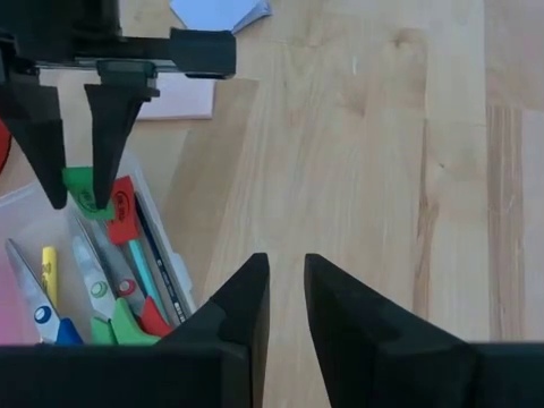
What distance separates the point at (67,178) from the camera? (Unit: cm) Somewhere near 20.7 cm.
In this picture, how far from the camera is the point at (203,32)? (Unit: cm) The point at (203,32) sits about 17.7 cm away.
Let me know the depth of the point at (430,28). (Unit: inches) About 13.3 in.
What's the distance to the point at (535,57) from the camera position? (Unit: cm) It's roughly 32.0 cm from the lens.
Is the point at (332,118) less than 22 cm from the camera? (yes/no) no
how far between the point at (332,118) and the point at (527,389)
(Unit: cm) Looks like 28.2 cm.
